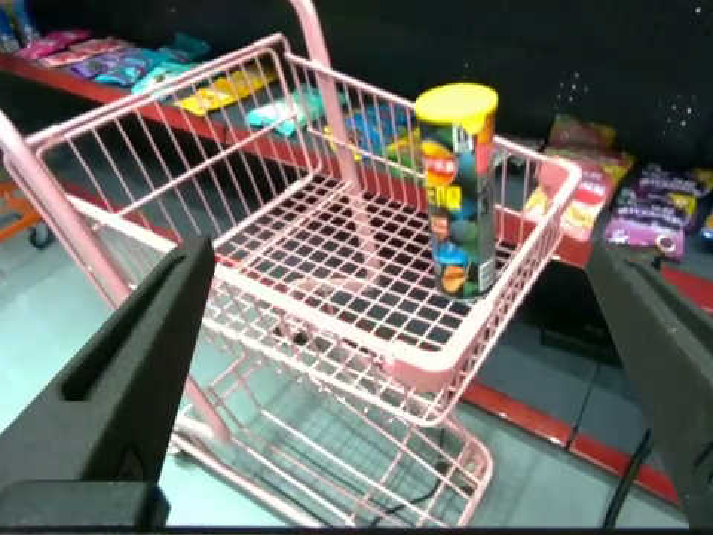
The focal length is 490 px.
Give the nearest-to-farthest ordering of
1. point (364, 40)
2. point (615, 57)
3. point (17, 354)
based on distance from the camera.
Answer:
point (615, 57) < point (364, 40) < point (17, 354)

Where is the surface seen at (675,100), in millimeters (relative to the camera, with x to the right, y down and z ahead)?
(540, -283, 809)

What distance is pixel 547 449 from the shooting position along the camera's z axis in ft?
3.256

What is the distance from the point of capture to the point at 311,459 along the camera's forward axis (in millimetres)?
1013

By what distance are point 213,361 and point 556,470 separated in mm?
811

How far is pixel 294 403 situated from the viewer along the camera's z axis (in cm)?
110.6

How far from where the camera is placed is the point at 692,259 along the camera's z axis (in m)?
0.690

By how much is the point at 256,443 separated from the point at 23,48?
4.463 ft

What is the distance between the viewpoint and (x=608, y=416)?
95.4 centimetres

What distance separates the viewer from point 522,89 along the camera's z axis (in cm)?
93.7

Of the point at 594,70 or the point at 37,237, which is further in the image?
the point at 37,237

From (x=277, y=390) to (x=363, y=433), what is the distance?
231 millimetres

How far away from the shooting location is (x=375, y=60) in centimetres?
106.8

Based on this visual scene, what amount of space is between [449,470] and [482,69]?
0.799m

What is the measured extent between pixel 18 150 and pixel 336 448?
2.673 ft

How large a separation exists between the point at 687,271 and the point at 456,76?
0.568m

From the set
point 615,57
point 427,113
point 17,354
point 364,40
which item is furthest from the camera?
point 17,354

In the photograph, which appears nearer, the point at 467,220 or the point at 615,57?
the point at 467,220

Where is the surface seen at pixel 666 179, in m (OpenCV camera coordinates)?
(0.524, -0.149, 0.807)

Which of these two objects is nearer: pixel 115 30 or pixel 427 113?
pixel 427 113

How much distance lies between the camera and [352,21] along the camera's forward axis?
104.1cm

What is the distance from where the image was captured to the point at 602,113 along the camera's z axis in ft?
2.903

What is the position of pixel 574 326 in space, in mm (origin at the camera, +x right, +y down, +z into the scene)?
(483, 131, 1059)
